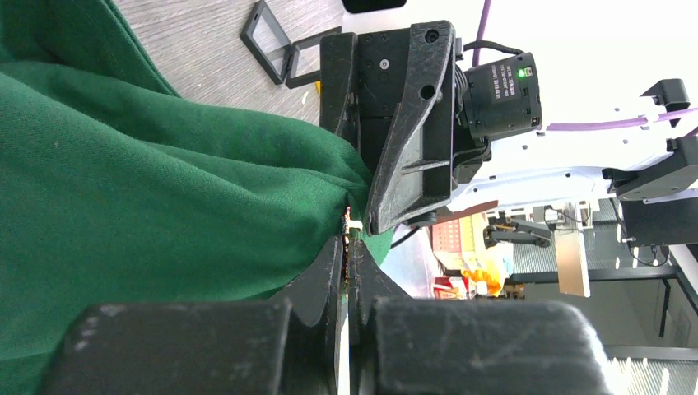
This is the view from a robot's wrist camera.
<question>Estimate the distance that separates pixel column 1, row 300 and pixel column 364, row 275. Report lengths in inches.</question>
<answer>roughly 5.3 in</answer>
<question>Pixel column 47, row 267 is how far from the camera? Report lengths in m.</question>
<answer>It's roughly 0.125 m from the lens.</answer>
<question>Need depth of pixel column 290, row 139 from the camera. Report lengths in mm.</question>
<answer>160 mm.</answer>
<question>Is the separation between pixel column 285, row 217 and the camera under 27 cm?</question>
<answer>yes</answer>
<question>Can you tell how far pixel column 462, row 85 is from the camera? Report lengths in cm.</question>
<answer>24.9 cm or so.</answer>
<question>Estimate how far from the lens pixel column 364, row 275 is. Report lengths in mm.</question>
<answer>Estimated at 96 mm.</answer>
